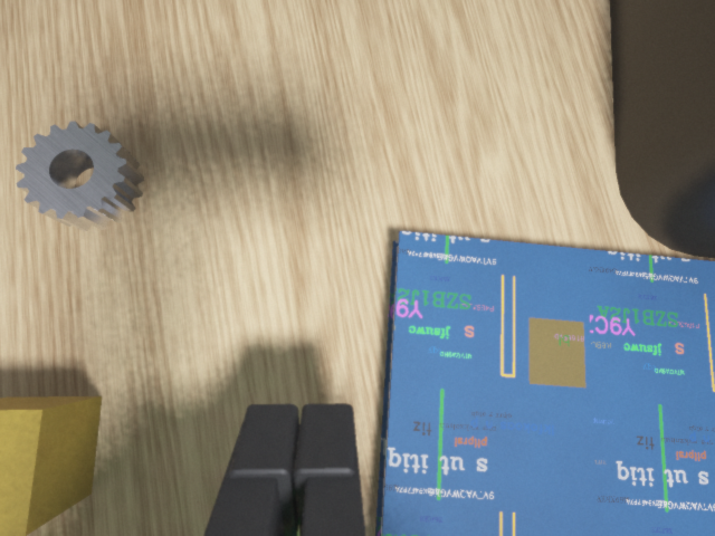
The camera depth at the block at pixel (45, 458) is 9.7 cm.
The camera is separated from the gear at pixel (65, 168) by 12.7 cm.
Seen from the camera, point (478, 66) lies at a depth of 15.5 cm.
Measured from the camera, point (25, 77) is 13.9 cm away.
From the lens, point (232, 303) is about 13.1 cm away.
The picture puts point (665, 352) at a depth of 12.7 cm.
